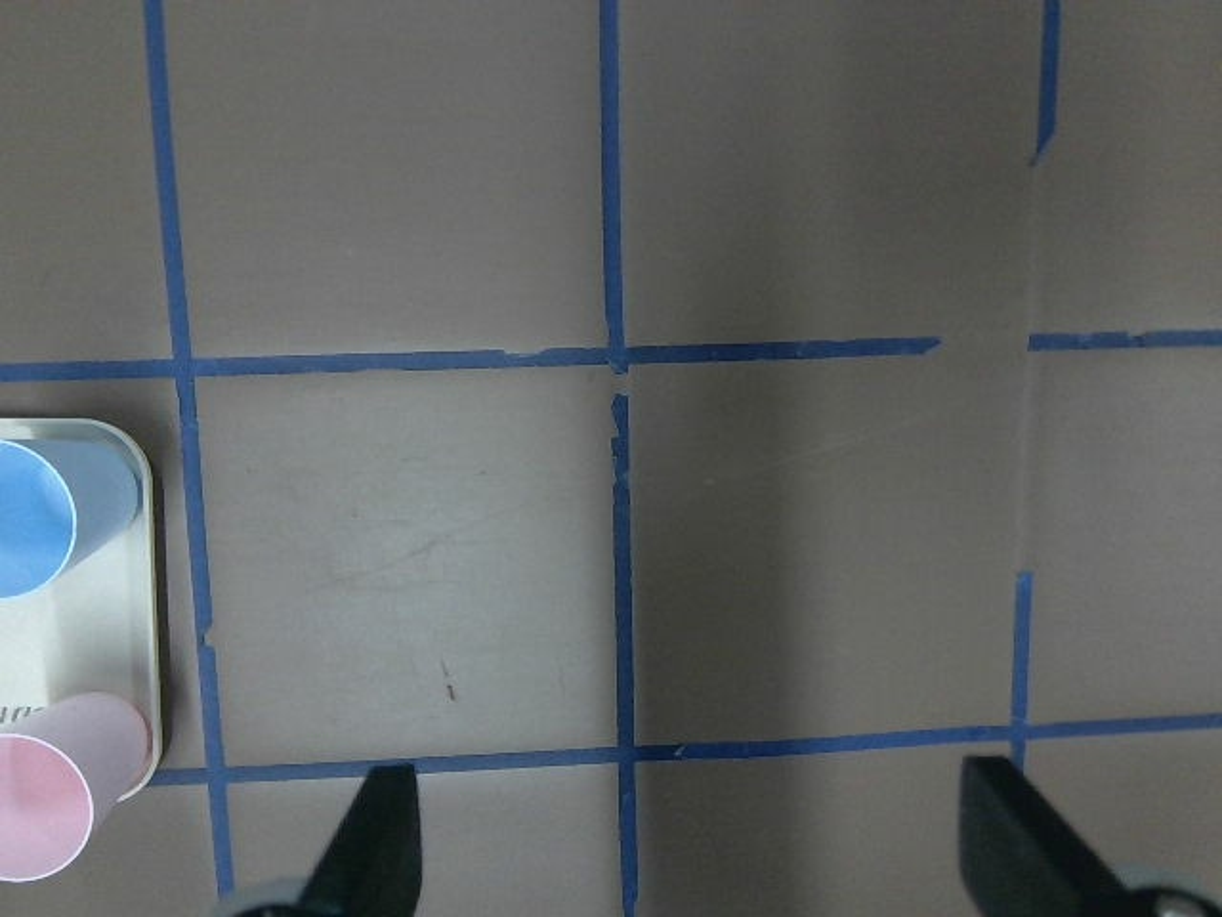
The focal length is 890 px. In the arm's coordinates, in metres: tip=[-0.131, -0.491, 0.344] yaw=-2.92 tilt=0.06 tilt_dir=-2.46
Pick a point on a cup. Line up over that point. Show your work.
Cup: at (73, 755)
Spot straight below the gripper: (610, 509)
Gap right in the image ≈ -0.269 m
Gap up in the image ≈ -0.103 m
Image right, in the arm's axes = (cos(yaw), sin(yaw)) = (cos(-2.92), sin(-2.92)) = (-0.976, -0.220)
Image up, in the arm's axes = (-sin(yaw), cos(yaw)) = (0.220, -0.976)
Move = gap right × image right + gap up × image up = -0.269 × (-0.976, -0.220) + (-0.103) × (0.220, -0.976) = (0.240, 0.160) m
Goal = tip + move = (-0.131, -0.491) + (0.240, 0.160) = (0.109, -0.331) m
Distance to move = √(0.240² + 0.160²) = 0.288 m
Already lined up (within 0.02 m)? 0.288 ≥ 0.02, so no
